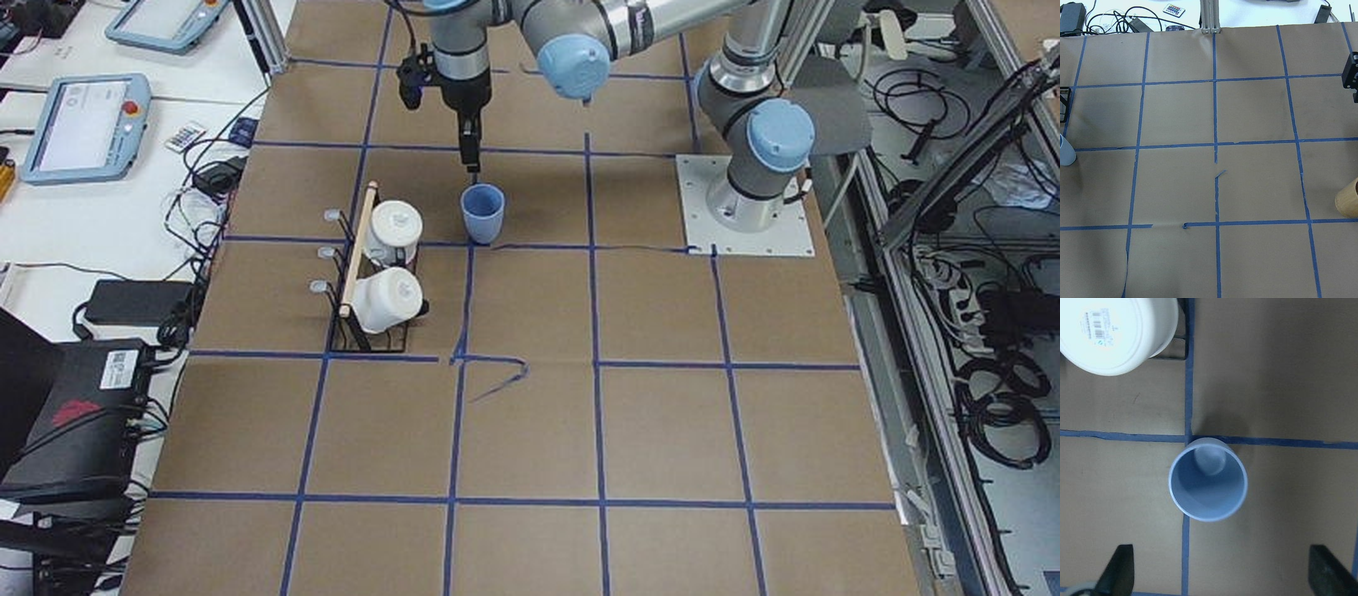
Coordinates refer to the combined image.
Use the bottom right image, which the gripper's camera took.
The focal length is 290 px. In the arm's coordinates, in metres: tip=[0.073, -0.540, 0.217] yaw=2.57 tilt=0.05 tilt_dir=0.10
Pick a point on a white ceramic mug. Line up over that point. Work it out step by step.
White ceramic mug: pixel (1109, 332)
Spot straight below the gripper: (1213, 466)
Error right in the picture ≈ -0.076 m
Error up in the picture ≈ 0.135 m
Picture right, in the arm's axes = (cos(yaw), sin(yaw)) = (cos(2.57), sin(2.57)) = (-0.841, 0.541)
Picture up, in the arm's axes = (-sin(yaw), cos(yaw)) = (-0.541, -0.841)
Move = error right × picture right + error up × picture up = -0.076 × (-0.841, 0.541) + 0.135 × (-0.541, -0.841) = (-0.009, -0.155) m
New position = tip + move = (0.073, -0.540) + (-0.009, -0.155) = (0.064, -0.695) m
Length of the move = √((-0.009)² + (-0.155)²) = 0.155 m
Already lined up (within 0.02 m)? 0.155 ≥ 0.02, so no
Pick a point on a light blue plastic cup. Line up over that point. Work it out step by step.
Light blue plastic cup: pixel (1208, 486)
Spot straight below the gripper: (1213, 466)
Error right in the picture ≈ -0.008 m
Error up in the picture ≈ -0.022 m
Picture right, in the arm's axes = (cos(yaw), sin(yaw)) = (cos(2.57), sin(2.57)) = (-0.841, 0.541)
Picture up, in the arm's axes = (-sin(yaw), cos(yaw)) = (-0.541, -0.841)
Move = error right × picture right + error up × picture up = -0.008 × (-0.841, 0.541) + (-0.022) × (-0.541, -0.841) = (0.019, 0.014) m
New position = tip + move = (0.073, -0.540) + (0.019, 0.014) = (0.092, -0.526) m
Length of the move = √(0.019² + 0.014²) = 0.024 m
Already lined up (within 0.02 m)? 0.024 ≥ 0.02, so no
